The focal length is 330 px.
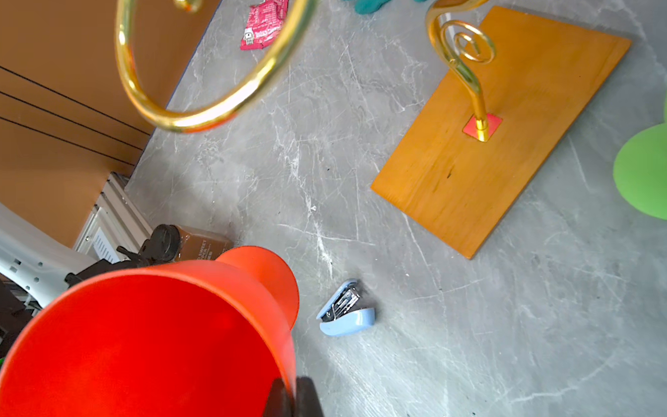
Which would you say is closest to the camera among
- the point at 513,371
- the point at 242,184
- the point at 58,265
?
the point at 513,371

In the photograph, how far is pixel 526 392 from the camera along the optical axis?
30.3 centimetres

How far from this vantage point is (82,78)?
53.8 cm

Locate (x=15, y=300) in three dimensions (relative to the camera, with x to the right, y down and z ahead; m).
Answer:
(-0.293, 0.079, 0.273)

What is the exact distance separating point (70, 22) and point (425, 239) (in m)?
0.621

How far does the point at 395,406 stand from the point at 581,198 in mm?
245

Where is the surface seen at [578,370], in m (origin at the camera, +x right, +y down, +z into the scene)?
(0.191, 0.120, 0.293)

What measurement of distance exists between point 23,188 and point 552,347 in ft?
2.635

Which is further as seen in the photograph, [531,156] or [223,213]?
[223,213]

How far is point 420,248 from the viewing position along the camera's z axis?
14.24 inches

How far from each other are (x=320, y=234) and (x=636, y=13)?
35.0cm

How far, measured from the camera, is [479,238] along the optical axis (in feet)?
1.055

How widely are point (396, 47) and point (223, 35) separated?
0.332 metres

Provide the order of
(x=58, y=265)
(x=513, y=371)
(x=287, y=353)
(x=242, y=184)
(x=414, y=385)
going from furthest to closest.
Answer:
1. (x=242, y=184)
2. (x=58, y=265)
3. (x=414, y=385)
4. (x=513, y=371)
5. (x=287, y=353)

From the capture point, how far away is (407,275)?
362 mm

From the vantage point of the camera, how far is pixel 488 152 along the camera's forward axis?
0.332m

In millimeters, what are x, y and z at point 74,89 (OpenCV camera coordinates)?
(-461, -199, 536)

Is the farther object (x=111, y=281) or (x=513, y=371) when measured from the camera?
(x=513, y=371)

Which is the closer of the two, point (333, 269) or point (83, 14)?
point (333, 269)

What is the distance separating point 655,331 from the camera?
28.1cm

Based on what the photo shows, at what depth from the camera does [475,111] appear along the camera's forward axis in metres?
0.313

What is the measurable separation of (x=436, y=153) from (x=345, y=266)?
15.1 centimetres

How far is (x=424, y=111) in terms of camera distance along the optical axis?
1.205 feet
